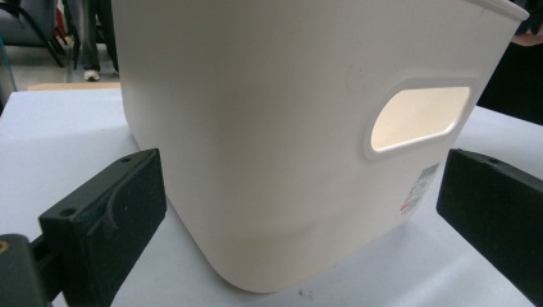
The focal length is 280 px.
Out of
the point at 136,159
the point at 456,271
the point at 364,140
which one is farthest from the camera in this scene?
the point at 456,271

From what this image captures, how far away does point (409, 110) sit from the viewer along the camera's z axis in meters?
0.21

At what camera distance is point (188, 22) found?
105 millimetres

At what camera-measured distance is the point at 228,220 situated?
0.404 ft

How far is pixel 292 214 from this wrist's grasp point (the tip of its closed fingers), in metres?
0.03

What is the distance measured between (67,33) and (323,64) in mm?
2637

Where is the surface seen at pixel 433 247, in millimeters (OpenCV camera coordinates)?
(122, 71, 208)

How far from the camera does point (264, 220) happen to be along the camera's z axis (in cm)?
11.7

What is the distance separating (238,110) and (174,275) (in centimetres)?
11.7

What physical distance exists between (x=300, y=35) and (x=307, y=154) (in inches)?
1.65

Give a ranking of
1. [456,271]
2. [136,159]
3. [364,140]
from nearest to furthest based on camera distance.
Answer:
[136,159]
[364,140]
[456,271]

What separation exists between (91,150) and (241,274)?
0.631ft

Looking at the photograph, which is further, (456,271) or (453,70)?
(456,271)

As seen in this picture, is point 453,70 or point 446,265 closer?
point 453,70

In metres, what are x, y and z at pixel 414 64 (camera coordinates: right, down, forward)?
(0.057, -0.036, 0.111)

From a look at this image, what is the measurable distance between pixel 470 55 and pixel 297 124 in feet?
0.34

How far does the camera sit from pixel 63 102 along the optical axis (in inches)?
12.57

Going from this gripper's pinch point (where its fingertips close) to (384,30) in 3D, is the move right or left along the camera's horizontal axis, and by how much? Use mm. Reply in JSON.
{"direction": "right", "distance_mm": 28}

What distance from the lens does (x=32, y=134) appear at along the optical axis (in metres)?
0.26

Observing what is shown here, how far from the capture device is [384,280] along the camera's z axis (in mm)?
176

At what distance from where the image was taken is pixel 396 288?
6.76 inches

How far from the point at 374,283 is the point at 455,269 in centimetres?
6.6

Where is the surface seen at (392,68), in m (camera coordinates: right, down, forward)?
(0.045, -0.032, 0.104)

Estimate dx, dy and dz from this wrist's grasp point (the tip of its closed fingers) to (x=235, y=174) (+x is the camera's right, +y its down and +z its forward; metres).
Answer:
(-0.024, 0.006, -0.003)

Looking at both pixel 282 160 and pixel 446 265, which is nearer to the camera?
pixel 282 160

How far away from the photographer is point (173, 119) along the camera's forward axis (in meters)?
0.13

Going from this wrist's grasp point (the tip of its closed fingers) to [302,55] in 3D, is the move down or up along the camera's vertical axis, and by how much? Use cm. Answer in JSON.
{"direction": "up", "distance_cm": 3.1}
